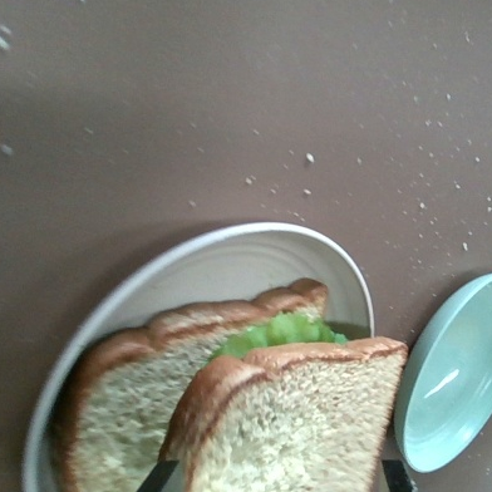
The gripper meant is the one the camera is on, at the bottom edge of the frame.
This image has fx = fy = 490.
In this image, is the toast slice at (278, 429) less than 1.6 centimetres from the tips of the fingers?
no
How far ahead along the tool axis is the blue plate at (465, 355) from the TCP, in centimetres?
32.3 centimetres from the fingertips.
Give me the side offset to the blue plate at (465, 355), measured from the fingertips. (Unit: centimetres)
Maybe 16.4 centimetres right.
